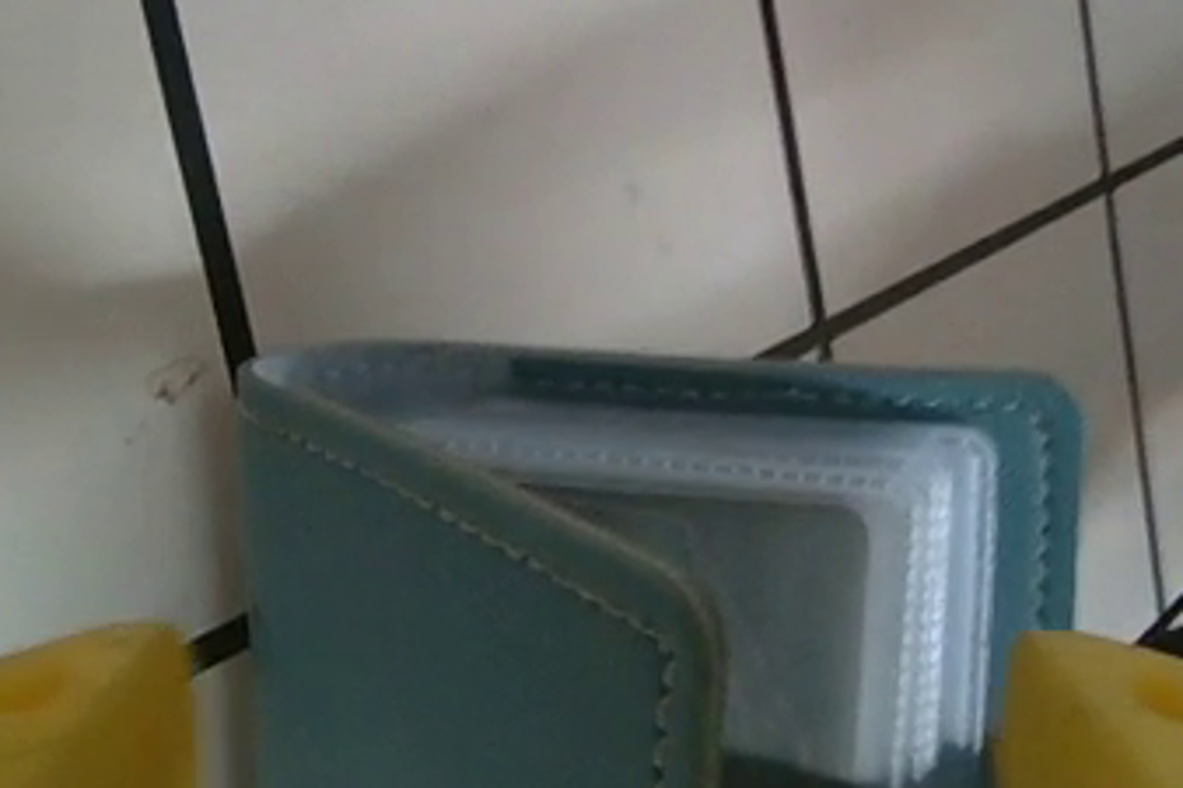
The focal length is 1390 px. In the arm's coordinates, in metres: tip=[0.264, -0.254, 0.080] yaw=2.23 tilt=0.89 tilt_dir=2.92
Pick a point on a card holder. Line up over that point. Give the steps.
Card holder: pixel (635, 639)
Going straight down, the gripper lands at: (593, 692)
Offset right in the picture ≈ 0.002 m
Offset up in the picture ≈ 0.004 m
Picture right, in the arm's axes = (cos(yaw), sin(yaw)) = (cos(2.23), sin(2.23)) = (-0.612, 0.790)
Picture up, in the arm's axes = (-sin(yaw), cos(yaw)) = (-0.790, -0.612)
Move = offset right · picture right + offset up · picture up = 0.002 · (-0.612, 0.790) + 0.004 · (-0.790, -0.612) = (-0.004, -0.001) m
Goal = tip + move = (0.264, -0.254) + (-0.004, -0.001) = (0.260, -0.255) m
Distance to move = √((-0.004)² + (-0.001)²) = 0.004 m
Already lined up (within 0.02 m)? 0.004 < 0.02, so yes
